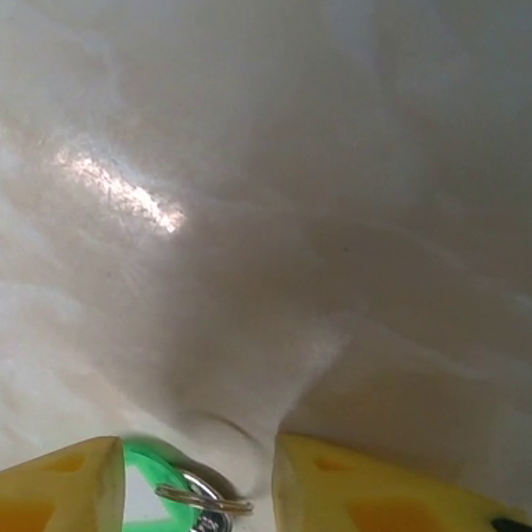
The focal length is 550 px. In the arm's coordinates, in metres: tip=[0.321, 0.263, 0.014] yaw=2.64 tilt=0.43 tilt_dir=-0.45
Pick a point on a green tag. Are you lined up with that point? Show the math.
Green tag: at (154, 520)
Spot straight below the gripper: (209, 444)
Offset right in the image ≈ -0.012 m
Offset up in the image ≈ -0.026 m
Image right, in the arm's axes = (cos(yaw), sin(yaw)) = (cos(2.64), sin(2.64)) = (-0.877, 0.481)
Image up, in the arm's axes = (-sin(yaw), cos(yaw)) = (-0.481, -0.877)
Move = offset right × image right + offset up × image up = -0.012 × (-0.877, 0.481) + (-0.026) × (-0.481, -0.877) = (0.023, 0.017) m
Goal = tip + move = (0.321, 0.263) + (0.023, 0.017) = (0.344, 0.280) m
Distance to move = √(0.023² + 0.017²) = 0.029 m
Lined up (within 0.02 m)? 0.029 ≥ 0.02, so no
